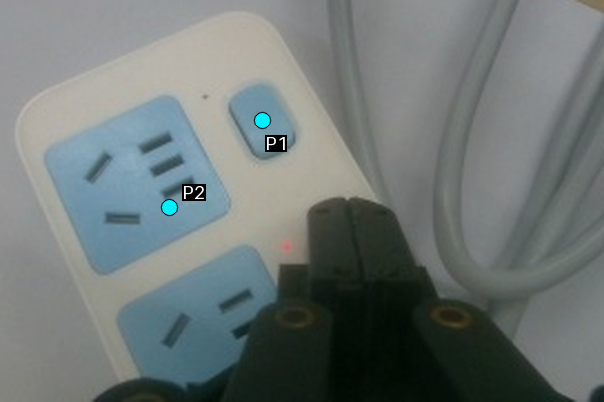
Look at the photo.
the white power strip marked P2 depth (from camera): 4.4 in
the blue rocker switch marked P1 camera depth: 4.5 in
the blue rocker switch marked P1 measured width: 0.5 in
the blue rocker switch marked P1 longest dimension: 0.7 in
